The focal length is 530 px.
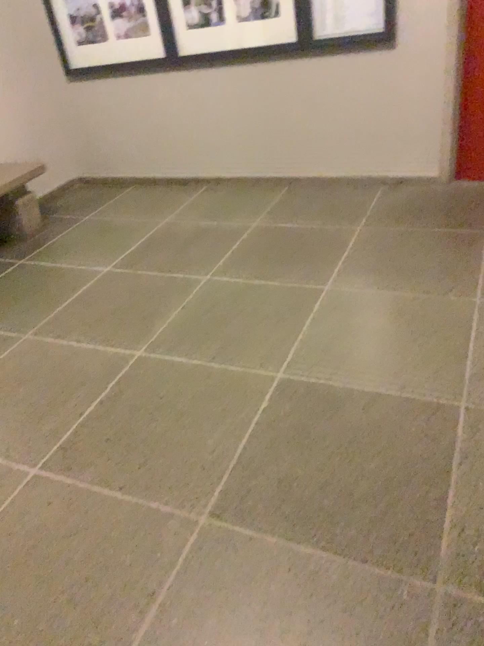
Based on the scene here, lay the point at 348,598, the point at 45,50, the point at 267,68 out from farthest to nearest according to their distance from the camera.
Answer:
the point at 45,50
the point at 267,68
the point at 348,598

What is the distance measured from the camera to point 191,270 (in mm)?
3010

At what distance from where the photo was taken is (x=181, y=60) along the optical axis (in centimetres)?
374

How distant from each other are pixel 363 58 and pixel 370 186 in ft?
2.59

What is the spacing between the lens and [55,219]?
4078 mm

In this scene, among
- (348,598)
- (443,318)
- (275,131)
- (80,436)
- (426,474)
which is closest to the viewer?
(348,598)

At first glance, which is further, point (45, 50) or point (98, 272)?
point (45, 50)

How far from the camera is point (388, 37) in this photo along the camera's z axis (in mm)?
3141

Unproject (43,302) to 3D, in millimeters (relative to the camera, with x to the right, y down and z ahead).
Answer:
(-1098, -73, 2963)

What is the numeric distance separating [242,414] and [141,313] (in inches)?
37.7

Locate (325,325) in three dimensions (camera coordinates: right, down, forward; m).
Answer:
(0.38, 0.04, 2.39)

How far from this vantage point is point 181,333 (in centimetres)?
250

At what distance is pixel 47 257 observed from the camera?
138 inches

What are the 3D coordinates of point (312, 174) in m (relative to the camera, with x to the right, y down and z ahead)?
(0.51, -1.01, 3.81)

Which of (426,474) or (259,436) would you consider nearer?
(426,474)

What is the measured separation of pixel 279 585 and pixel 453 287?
5.26ft

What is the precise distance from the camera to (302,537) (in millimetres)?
1517

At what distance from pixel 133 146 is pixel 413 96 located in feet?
7.06

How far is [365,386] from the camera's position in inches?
79.4

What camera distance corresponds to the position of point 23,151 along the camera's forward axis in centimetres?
420

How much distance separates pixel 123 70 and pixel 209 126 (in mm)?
761

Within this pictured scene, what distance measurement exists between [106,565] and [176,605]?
0.26 m

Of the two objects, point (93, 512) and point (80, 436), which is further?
point (80, 436)
